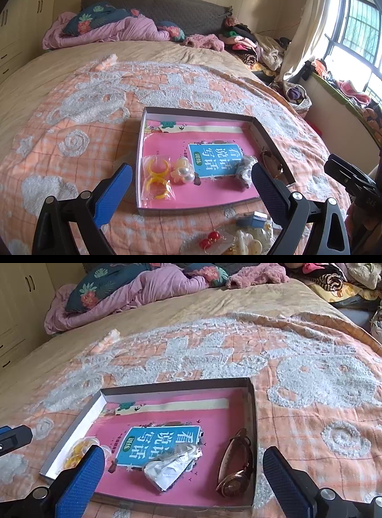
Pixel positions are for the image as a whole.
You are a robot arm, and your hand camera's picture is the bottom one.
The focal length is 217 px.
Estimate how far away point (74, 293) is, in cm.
134.2
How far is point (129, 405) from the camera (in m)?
0.422
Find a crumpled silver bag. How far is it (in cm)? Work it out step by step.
Location: (173, 468)
Edges: (163, 453), (183, 472)
Size in the image = √((183 − 163)² + (472 − 453)²) = 28 px
Real size ≈ 3.3 cm
Distance = focal length × real size ÷ size in the image = 217 × 3.3 ÷ 28 = 25.6 cm
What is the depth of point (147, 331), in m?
0.854
